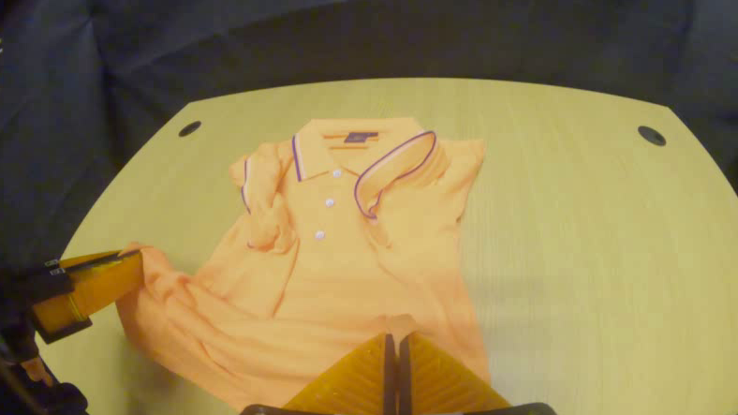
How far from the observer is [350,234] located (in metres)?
0.29

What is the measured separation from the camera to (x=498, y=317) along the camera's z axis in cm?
20.9

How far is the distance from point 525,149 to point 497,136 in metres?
0.05

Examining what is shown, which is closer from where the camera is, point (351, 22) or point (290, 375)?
point (290, 375)

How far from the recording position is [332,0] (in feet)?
1.44

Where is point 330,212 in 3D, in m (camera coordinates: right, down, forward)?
(-0.041, 0.006, 0.313)

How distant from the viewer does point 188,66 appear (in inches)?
23.17

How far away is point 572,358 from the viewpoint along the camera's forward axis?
16.6cm

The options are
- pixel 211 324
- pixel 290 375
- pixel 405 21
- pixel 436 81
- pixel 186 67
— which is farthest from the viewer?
pixel 186 67

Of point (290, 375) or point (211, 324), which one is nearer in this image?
point (290, 375)

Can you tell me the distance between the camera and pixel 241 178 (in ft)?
1.22

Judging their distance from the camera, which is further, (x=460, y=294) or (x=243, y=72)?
(x=243, y=72)

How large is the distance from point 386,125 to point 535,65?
33.3cm

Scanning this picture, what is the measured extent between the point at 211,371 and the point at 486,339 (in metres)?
0.23

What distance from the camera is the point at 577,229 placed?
0.808ft

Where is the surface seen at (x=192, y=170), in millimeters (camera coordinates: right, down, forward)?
(-295, -70, 436)

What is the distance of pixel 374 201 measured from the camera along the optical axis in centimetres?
28.4

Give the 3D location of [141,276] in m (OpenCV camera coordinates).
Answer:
(-0.231, 0.077, 0.231)

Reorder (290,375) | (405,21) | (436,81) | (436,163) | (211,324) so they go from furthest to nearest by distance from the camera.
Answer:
(436,81) → (405,21) → (436,163) → (211,324) → (290,375)

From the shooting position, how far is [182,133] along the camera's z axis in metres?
0.56

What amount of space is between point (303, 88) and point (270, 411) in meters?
0.64

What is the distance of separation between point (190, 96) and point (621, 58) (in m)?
1.02

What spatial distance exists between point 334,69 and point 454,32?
25.7 centimetres
